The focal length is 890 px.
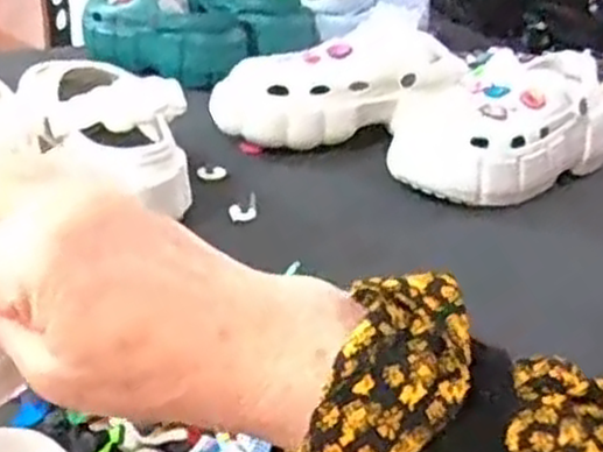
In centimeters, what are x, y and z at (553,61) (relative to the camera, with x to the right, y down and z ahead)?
(26.2, -17.1, 94.5)

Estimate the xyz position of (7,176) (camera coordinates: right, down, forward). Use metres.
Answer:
(-0.093, -0.016, 0.282)

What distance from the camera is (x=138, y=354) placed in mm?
257

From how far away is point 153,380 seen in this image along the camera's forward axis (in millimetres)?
260

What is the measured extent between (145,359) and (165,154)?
19.32 inches

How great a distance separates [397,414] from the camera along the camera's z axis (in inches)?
10.07

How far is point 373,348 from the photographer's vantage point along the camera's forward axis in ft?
0.87

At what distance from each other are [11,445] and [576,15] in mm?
1249

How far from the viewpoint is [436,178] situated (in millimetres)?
812

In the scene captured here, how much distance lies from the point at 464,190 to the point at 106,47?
0.58 meters

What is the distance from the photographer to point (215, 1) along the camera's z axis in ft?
3.92

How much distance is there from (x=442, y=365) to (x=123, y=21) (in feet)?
3.20

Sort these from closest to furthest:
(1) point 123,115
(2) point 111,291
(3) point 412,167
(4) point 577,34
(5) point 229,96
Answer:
(2) point 111,291, (1) point 123,115, (3) point 412,167, (5) point 229,96, (4) point 577,34

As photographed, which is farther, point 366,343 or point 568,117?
point 568,117

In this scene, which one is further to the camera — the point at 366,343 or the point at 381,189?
the point at 381,189

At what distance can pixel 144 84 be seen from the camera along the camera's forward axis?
75.8cm

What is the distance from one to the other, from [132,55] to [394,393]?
97.4 cm

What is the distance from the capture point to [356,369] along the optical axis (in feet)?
0.85

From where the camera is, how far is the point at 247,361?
26.2cm

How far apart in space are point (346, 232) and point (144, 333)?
1.793ft

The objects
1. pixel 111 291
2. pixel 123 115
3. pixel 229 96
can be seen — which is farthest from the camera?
pixel 229 96

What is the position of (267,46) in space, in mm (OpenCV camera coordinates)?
(-45, -234, 1170)

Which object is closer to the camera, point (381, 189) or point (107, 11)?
point (381, 189)
